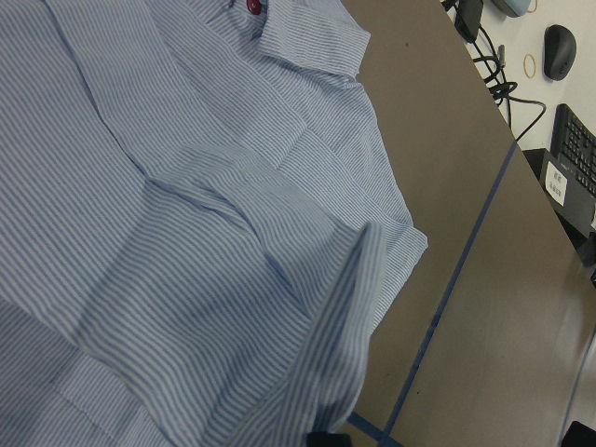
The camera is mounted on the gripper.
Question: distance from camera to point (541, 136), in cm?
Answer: about 83 centimetres

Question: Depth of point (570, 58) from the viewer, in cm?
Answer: about 84 centimetres

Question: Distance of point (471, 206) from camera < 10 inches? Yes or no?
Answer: no

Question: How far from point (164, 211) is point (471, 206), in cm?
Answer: about 37 centimetres

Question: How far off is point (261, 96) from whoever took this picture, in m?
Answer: about 0.32 metres

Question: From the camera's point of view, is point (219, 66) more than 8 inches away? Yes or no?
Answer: yes

